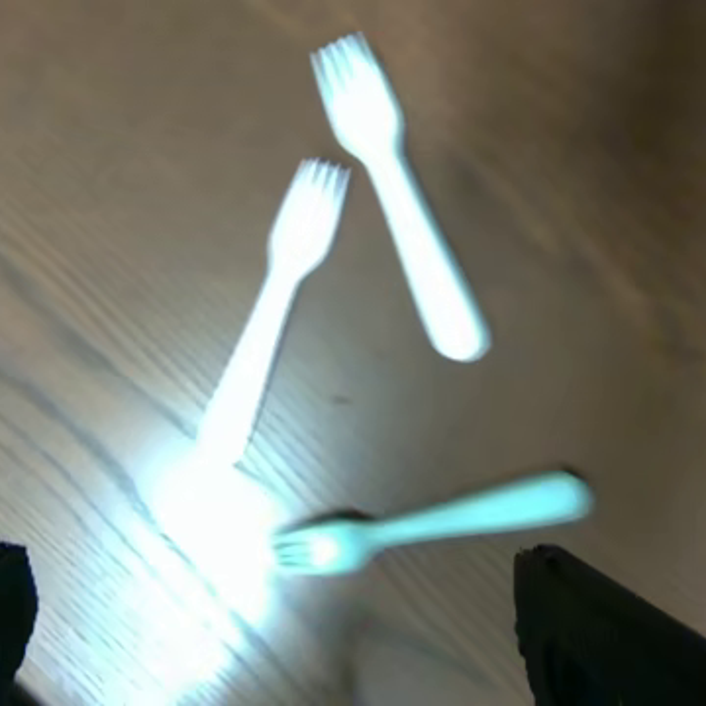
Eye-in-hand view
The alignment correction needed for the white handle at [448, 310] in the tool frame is 0.090 meters to the right and 0.045 meters down.
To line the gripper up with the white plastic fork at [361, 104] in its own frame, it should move 0.048 meters to the right and 0.045 meters up.
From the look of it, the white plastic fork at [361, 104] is 0.309 meters from the camera.
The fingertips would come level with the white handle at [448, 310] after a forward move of 0.218 meters.
